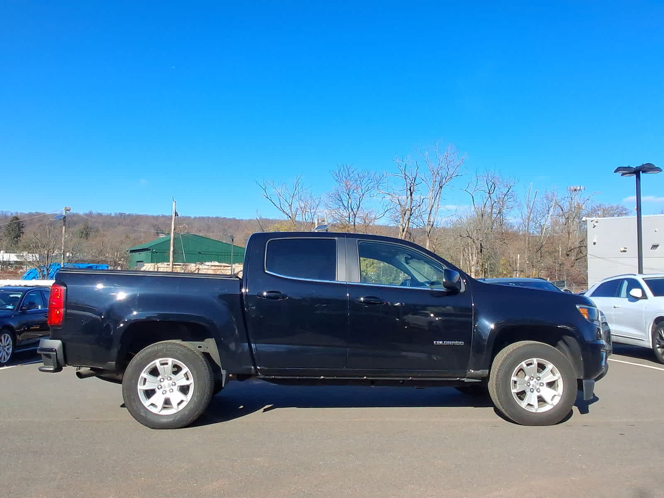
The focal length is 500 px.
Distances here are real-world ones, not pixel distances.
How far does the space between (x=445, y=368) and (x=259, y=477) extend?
7.48 feet

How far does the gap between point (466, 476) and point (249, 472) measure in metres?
1.73

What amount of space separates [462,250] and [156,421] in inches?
1448

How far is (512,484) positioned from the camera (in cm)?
386

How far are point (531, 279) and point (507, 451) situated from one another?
8.67m

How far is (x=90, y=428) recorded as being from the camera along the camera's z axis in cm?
516

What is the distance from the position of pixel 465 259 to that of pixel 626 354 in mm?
28968

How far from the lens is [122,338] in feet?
16.9

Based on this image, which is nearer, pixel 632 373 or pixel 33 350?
pixel 632 373

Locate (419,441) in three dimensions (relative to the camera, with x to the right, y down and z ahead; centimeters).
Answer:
(84, 184, 484)

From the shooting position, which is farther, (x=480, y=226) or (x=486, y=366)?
(x=480, y=226)

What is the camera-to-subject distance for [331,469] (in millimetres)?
4133

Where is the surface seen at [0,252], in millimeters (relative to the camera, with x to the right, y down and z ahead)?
(-34091, 320, 51875)

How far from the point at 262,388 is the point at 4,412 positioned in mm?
3077

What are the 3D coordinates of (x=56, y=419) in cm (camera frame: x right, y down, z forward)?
(-300, 185, 549)

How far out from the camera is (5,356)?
29.0ft

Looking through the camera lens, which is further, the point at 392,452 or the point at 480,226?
the point at 480,226

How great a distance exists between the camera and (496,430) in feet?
17.2

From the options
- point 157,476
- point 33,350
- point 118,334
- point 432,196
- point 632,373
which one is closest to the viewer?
point 157,476

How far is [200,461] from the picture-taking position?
14.0 ft

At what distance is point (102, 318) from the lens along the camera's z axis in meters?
5.07

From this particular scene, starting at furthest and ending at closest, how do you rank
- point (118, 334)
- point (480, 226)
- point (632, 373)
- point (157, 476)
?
point (480, 226) > point (632, 373) > point (118, 334) > point (157, 476)

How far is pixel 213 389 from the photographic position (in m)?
5.29
